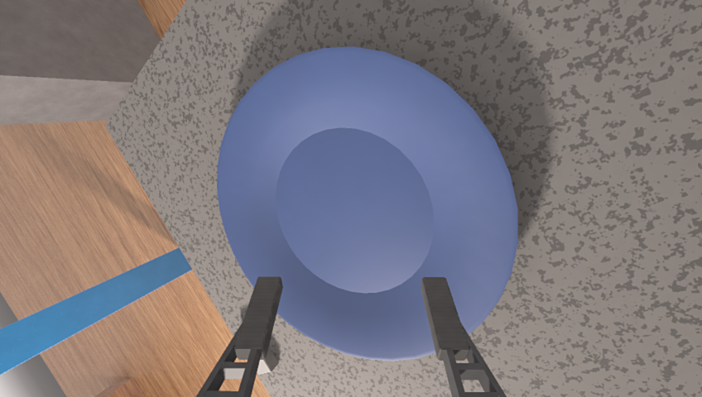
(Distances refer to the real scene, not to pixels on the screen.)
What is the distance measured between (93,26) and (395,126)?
1382mm

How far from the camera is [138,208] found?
168.4cm

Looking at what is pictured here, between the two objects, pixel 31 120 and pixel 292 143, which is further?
pixel 31 120

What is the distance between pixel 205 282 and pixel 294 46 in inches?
10.34

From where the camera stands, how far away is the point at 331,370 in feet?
0.959

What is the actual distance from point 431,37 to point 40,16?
1.343 metres

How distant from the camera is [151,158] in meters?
0.317

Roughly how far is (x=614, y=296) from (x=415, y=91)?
0.166 meters

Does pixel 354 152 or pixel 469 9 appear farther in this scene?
pixel 354 152

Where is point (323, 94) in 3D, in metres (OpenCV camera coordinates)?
(-0.019, -0.070, 0.205)

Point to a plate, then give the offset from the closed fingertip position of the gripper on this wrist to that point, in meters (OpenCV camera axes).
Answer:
[366, 199], offset (0.011, -0.036, 0.086)

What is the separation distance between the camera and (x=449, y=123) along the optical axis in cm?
17.3

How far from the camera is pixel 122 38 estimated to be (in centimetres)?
113.3

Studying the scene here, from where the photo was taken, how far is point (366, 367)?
273 mm

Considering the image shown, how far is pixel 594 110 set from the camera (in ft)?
0.517

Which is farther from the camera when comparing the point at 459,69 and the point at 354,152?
the point at 354,152

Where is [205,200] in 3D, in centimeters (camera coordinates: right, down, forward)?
(-14.3, 0.2, 30.0)

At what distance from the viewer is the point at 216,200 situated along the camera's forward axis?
294 millimetres
